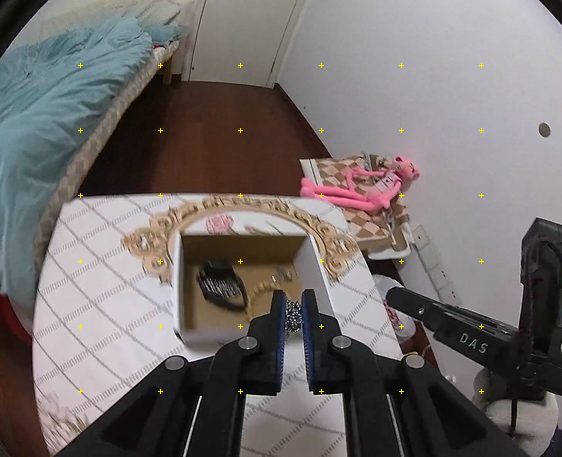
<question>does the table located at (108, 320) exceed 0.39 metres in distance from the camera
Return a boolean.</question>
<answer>False</answer>
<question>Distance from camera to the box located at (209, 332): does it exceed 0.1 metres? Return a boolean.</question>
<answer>True</answer>
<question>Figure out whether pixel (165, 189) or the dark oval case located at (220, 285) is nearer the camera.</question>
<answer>The closer one is the dark oval case located at (220, 285).</answer>
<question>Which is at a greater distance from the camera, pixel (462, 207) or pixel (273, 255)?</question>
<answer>It would be pixel (462, 207).</answer>
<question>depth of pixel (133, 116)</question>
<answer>About 1.248 metres.</answer>
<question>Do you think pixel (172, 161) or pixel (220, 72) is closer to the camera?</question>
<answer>Pixel (172, 161), by the look of it.</answer>
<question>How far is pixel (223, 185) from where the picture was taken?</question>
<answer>Depth: 1.080 metres.</answer>
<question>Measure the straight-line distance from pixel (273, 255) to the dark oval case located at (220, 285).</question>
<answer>Around 0.089 metres, point to point.</answer>
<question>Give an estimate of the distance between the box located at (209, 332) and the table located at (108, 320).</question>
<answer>~0.154 metres</answer>
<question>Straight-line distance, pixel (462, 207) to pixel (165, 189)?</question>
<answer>~1.178 metres</answer>
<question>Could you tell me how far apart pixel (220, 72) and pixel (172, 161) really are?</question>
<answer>About 1.382 metres apart.</answer>
